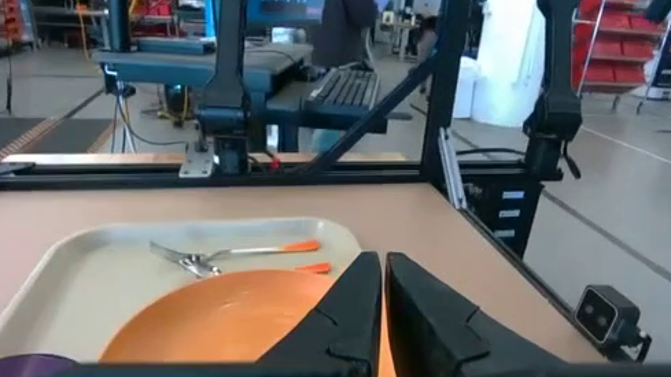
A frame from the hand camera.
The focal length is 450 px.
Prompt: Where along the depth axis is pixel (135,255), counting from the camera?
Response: About 21.5 in.

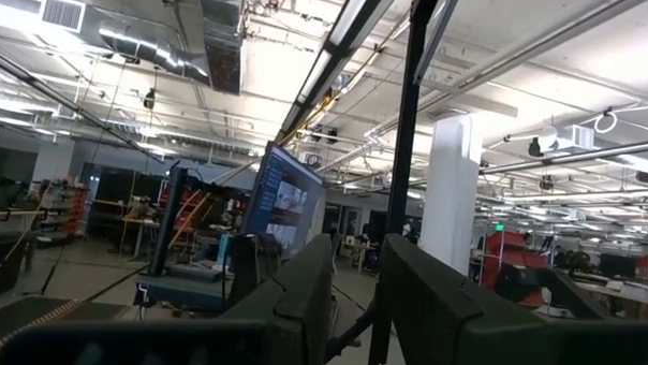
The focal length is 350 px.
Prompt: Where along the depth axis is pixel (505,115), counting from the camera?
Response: About 160.1 in.

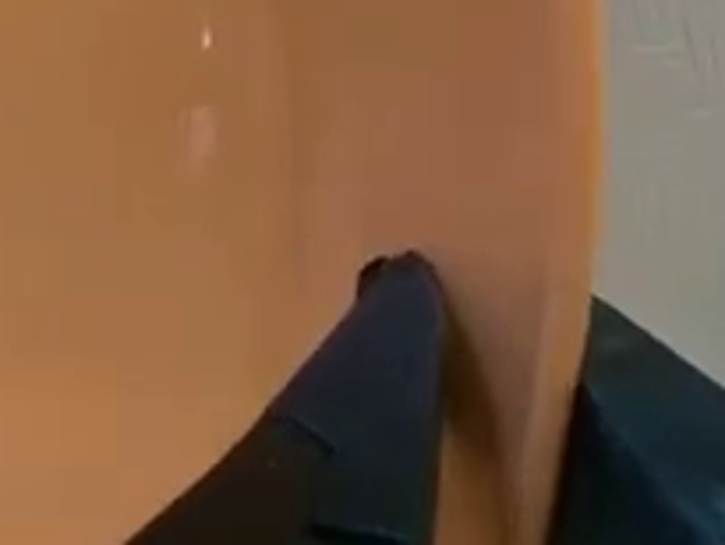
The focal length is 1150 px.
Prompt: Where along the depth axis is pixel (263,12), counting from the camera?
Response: About 4.9 in.

